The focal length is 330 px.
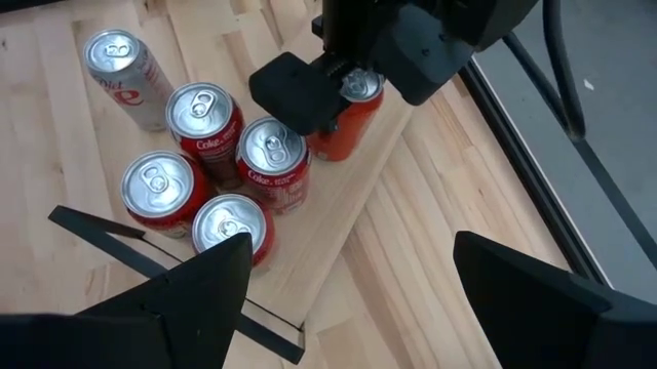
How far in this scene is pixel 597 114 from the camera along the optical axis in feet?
5.052

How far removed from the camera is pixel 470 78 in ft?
1.645

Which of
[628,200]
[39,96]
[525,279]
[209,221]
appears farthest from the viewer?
[628,200]

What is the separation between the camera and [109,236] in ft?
0.754

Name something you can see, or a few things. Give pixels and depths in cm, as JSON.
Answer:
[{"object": "plank", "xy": [361, 171], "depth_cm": 40.9}]

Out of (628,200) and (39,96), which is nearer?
(39,96)

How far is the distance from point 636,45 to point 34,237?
2447 millimetres

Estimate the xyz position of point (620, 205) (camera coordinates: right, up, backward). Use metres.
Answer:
(1.249, -0.081, -1.406)

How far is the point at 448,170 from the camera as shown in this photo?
46.7cm

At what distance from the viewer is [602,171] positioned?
1.449 m

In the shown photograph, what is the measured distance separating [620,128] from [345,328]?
1.802 m

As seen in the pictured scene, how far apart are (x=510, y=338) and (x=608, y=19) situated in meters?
2.359

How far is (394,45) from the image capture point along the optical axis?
8.75 inches

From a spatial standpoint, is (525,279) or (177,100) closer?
(525,279)

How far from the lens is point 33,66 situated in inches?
18.22

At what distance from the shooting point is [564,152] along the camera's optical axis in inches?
57.63

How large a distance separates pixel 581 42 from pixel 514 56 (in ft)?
1.280

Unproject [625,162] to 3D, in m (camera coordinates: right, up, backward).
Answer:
(1.331, 0.107, -1.473)
